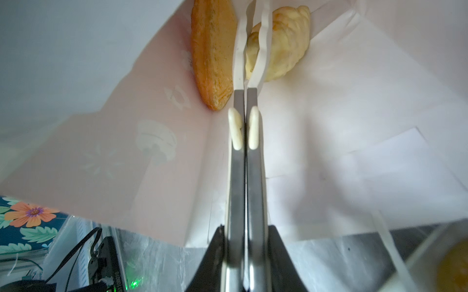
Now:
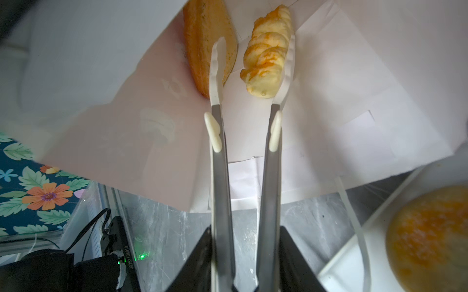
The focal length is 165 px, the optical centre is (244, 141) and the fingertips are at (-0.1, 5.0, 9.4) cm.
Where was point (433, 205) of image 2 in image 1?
out of view
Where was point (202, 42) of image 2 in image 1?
[210, 50]
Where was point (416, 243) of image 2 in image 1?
out of view
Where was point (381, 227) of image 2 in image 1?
[425, 268]
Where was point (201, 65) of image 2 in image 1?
[207, 74]
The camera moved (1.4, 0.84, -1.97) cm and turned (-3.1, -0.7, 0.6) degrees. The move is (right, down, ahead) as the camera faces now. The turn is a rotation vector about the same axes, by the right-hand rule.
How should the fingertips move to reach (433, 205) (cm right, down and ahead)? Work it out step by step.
Same point in image 1: out of view, so can't triangulate
Estimated depth ≈ 10.6 cm
Right of the camera = (x − centre x) × depth / focal length = (433 − 244) × 10.6 / 165 = 12.1 cm
Down from the camera = (y − centre y) × depth / focal length = (205 − 141) × 10.6 / 165 = 4.1 cm
From the fingertips = (right, down, depth) − fingertips = (12.1, 4.1, 10.6) − (-0.1, 5.0, 9.4) = (12.2, -0.9, 1.2) cm
If I closed now, would that point be between the fingertips? no
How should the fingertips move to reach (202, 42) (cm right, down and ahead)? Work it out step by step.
Same point in image 1: (210, 50)
Lens distortion: small
Without the rotation = (210, 50) rotated by (3.1, 0.7, -0.6) degrees = (210, 39)
Disparity in x = 210 − 202 = 8 px, too small to triangulate
Estimated depth ≈ 19.1 cm
Right of the camera ≈ -5.0 cm
Down from the camera ≈ -10.8 cm
From the fingertips = (right, down, depth) − fingertips = (-5.0, -10.8, 19.1) − (-0.1, 5.0, 9.4) = (-4.9, -15.8, 9.7) cm
If I closed now, would that point be between the fingertips? no
